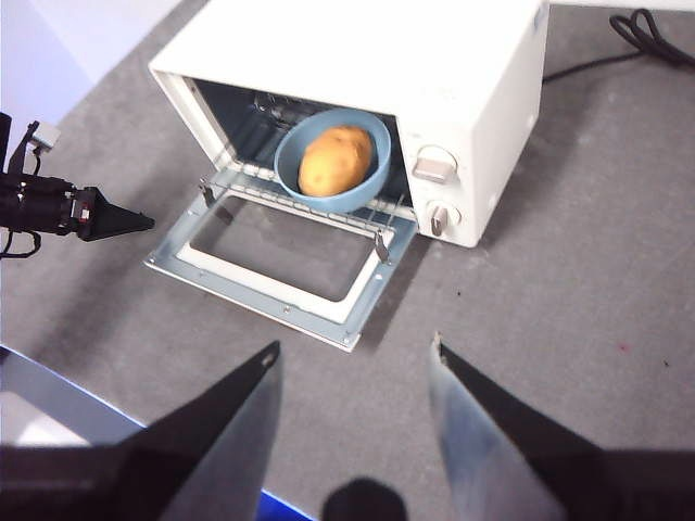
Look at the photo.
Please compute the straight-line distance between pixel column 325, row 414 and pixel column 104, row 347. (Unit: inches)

11.4 in

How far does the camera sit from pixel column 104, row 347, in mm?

586 mm

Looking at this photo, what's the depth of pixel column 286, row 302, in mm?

530 mm

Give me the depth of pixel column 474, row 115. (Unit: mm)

379 mm

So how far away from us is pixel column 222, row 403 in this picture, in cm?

9.3 cm

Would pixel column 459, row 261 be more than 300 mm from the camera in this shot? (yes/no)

yes

